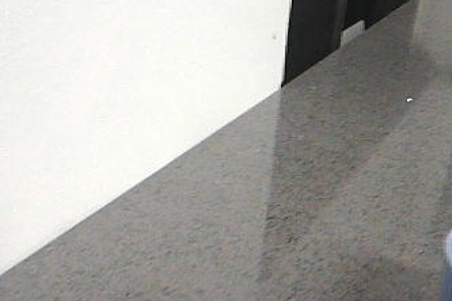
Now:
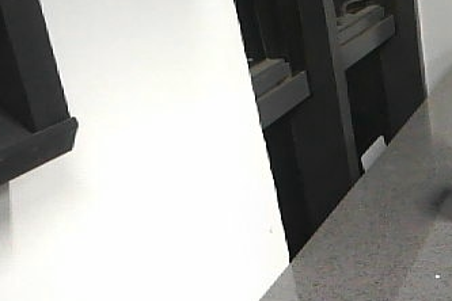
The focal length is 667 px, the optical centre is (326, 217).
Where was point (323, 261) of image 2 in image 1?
[322, 96]
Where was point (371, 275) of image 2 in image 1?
[380, 125]
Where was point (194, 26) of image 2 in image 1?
out of view
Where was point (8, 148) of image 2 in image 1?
out of view
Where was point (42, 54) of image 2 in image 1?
out of view
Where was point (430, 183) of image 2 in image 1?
[450, 54]
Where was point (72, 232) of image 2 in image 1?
out of view
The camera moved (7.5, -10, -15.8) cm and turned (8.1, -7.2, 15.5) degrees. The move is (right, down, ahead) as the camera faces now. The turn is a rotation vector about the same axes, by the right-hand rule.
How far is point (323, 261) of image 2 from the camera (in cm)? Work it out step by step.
In image 1: (322, 96)
Lens distortion: small
Without the rotation = (322, 96) rotated by (-8.1, 7.2, -15.5) degrees = (385, 184)
Disparity in y = 184 - 261 = -77 px
Pixels from centre = 184 - 217 = -33 px
Depth = (focal length * move down - pixels from centre * move ahead) / disparity = (667 * (-10) - (-33) * (-15.8)) / (-77) = (-6670 - 521.4) / (-77) = -7191.4 / (-77) = 93.4 cm
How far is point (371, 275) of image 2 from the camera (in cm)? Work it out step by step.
In image 1: (380, 125)
Lens distortion: small
Without the rotation = (380, 125) rotated by (-8.1, 7.2, -15.5) degrees = (450, 196)
Disparity in x = 450 - 371 = 79 px
Pixels from centre = 450 - 326 = 124 px
Depth = (focal length * move right - pixels from centre * move ahead) / disparity = (667 * 7.5 - 124 * (-15.8)) / 79 = (5002.5 - (-1959.2)) / 79 = 6961.7 / 79 = 88.1 cm
